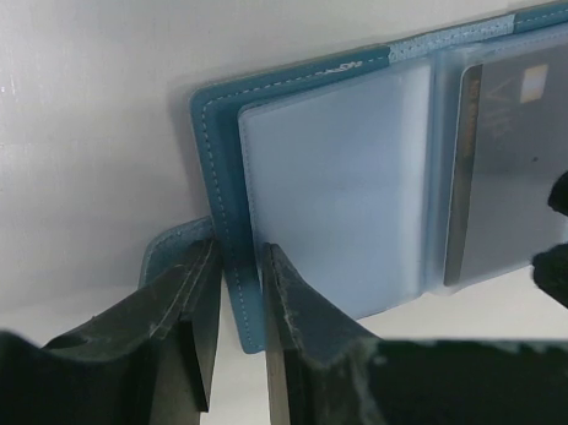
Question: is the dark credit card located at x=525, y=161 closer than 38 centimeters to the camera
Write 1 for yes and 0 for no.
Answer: 1

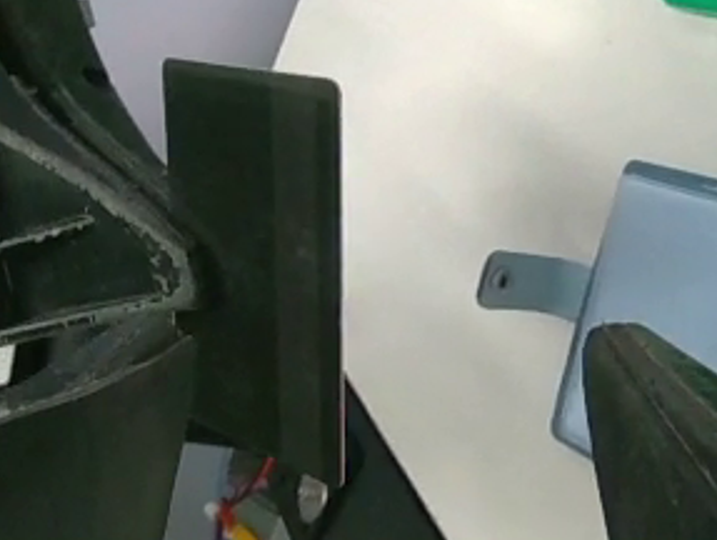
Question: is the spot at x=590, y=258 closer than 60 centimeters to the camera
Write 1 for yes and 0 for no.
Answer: 1

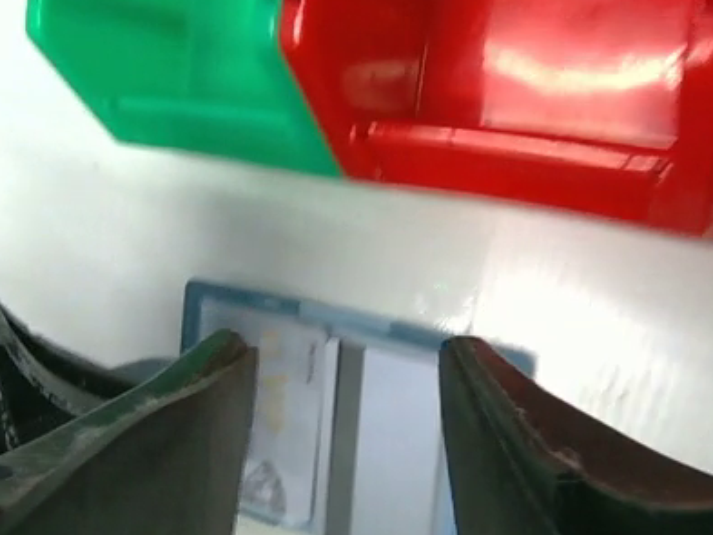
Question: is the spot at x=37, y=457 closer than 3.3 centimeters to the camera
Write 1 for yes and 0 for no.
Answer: 0

